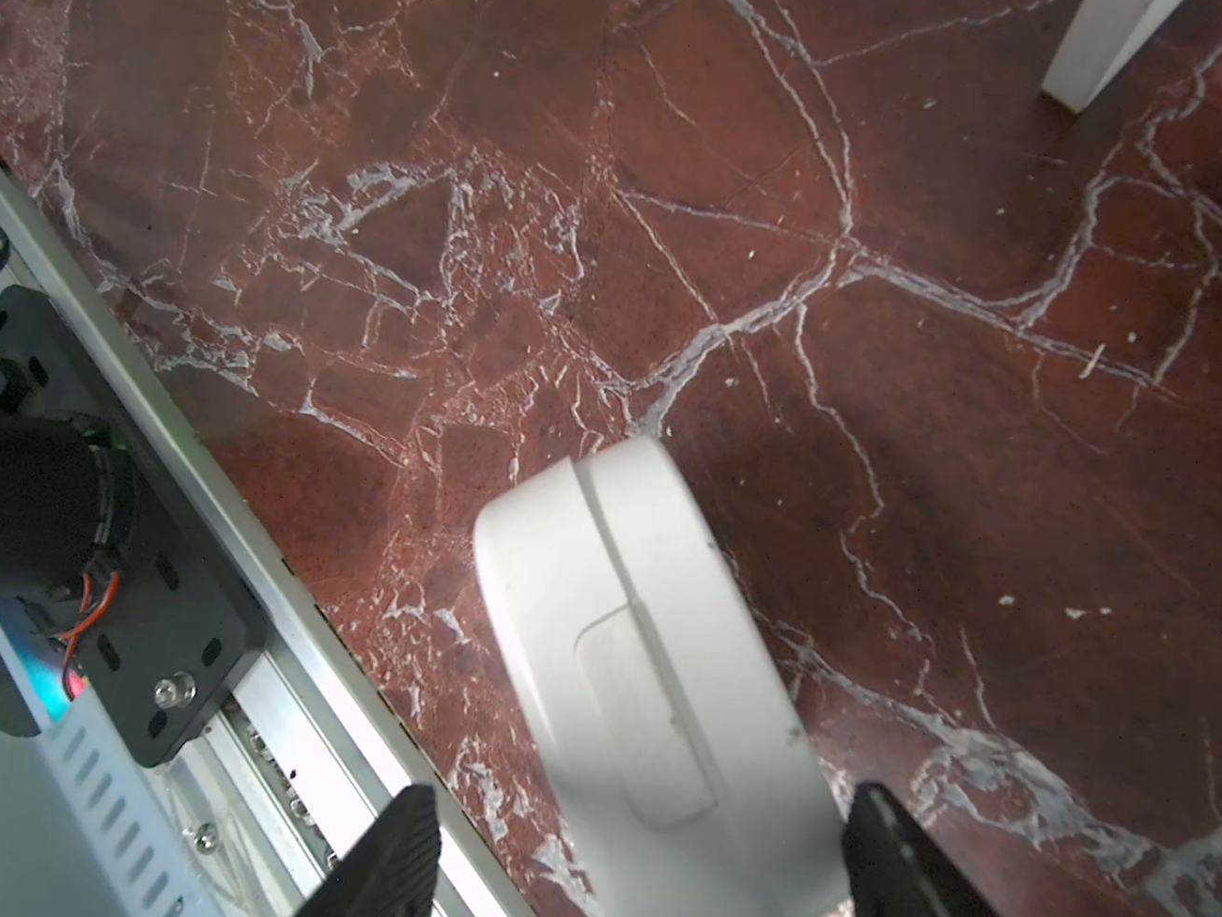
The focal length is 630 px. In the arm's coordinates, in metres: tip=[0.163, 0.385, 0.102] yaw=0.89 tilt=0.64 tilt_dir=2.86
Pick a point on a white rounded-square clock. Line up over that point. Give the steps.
White rounded-square clock: at (648, 644)
Spot straight below the gripper: (640, 817)
Offset right in the image: about 0.001 m
Offset up in the image: about 0.024 m
Image right, in the arm's axes = (cos(yaw), sin(yaw)) = (cos(0.89), sin(0.89)) = (0.629, 0.777)
Image up, in the arm's axes = (-sin(yaw), cos(yaw)) = (-0.777, 0.629)
Move = offset right * image right + offset up * image up = 0.001 * (0.629, 0.777) + 0.024 * (-0.777, 0.629) = (-0.018, 0.016) m
Target = tip + move = (0.163, 0.385) + (-0.018, 0.016) = (0.145, 0.401) m
Length of the move = sqrt((-0.018)^2 + 0.016^2) = 0.024 m
Already lined up (within 0.02 m)? 0.024 >= 0.02, so no
